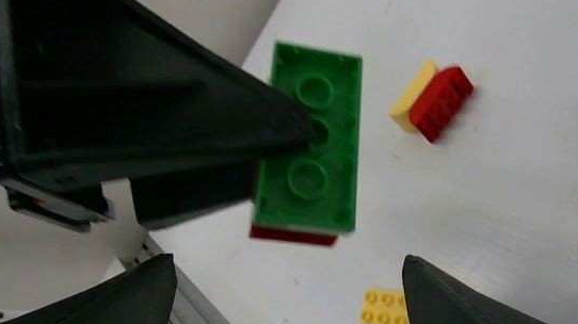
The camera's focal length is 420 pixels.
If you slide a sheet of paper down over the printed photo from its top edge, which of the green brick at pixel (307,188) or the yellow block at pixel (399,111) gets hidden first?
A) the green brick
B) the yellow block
B)
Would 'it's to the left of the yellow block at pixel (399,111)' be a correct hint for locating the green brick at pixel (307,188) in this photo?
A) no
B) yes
B)
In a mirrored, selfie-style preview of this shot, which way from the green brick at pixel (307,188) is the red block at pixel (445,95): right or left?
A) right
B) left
B)
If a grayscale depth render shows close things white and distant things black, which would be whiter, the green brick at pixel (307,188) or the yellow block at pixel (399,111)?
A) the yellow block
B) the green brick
B)
